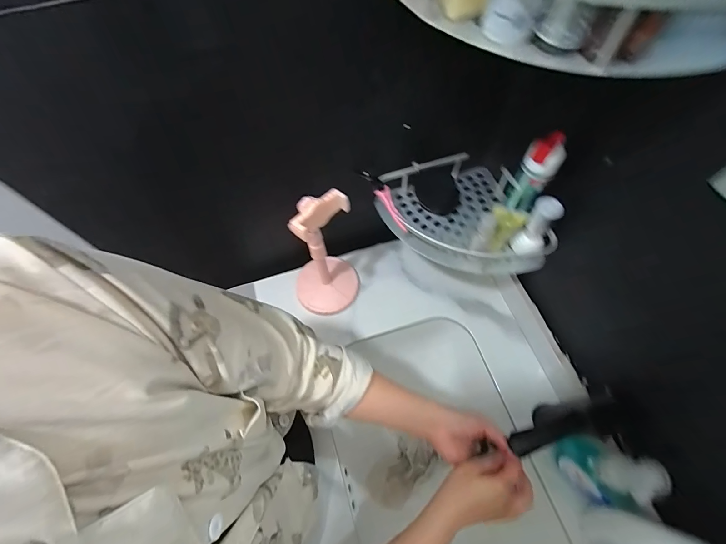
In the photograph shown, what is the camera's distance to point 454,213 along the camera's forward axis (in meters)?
0.544

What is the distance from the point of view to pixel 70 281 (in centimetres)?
17.4

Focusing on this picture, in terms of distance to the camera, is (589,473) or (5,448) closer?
(5,448)

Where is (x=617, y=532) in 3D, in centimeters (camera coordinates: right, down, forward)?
(30.9, 31.6, 39.5)

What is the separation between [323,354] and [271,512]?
0.156 meters

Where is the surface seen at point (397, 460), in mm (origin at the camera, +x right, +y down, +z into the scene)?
(65, 355, 612)

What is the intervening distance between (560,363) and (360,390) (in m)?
0.345

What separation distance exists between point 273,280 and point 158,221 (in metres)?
0.236

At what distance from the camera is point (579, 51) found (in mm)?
229

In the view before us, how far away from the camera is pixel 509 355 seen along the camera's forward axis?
1.862 ft

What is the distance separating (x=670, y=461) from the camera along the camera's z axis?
0.394 metres

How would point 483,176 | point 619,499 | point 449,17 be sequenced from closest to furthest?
1. point 449,17
2. point 619,499
3. point 483,176

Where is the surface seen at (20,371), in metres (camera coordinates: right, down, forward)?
(-0.161, 0.047, 0.153)

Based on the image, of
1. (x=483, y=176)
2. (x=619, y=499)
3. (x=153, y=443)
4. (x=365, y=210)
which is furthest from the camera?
(x=365, y=210)

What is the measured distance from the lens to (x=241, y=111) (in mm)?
374

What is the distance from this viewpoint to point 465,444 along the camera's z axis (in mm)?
431

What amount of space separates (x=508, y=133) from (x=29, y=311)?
56.6 cm

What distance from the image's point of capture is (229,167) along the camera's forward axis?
44.0cm

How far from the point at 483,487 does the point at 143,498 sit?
376mm

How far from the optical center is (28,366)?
0.155 meters

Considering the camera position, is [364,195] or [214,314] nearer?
[214,314]

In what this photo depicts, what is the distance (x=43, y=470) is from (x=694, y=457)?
23.47 inches

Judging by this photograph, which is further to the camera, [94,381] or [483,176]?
[483,176]
